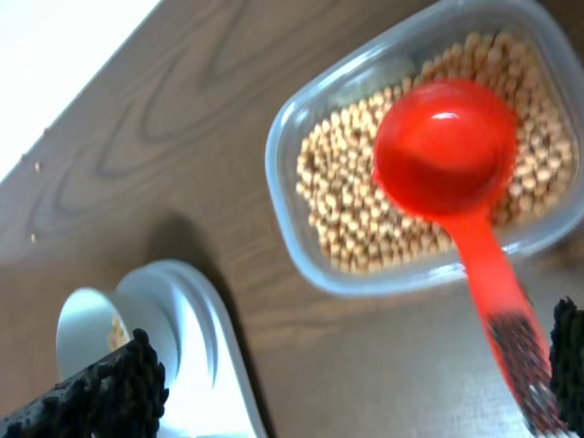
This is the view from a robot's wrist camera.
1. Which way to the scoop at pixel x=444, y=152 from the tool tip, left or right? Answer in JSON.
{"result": "right"}
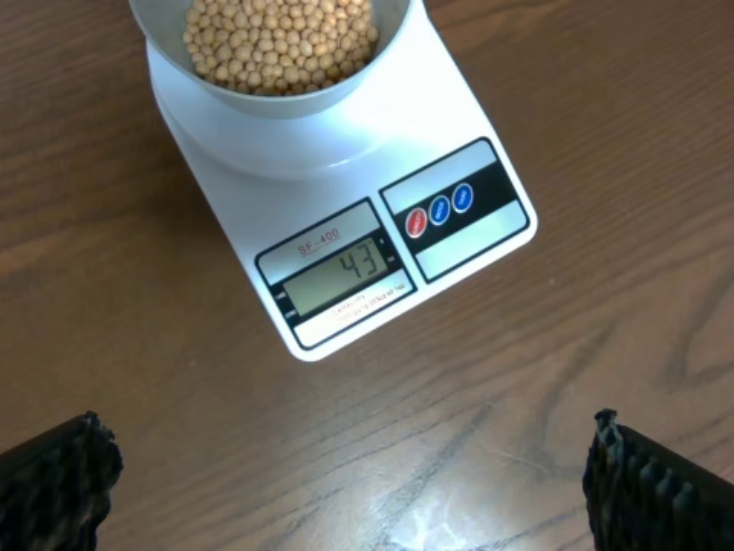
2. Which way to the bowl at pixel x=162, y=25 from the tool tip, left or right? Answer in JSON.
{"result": "left"}
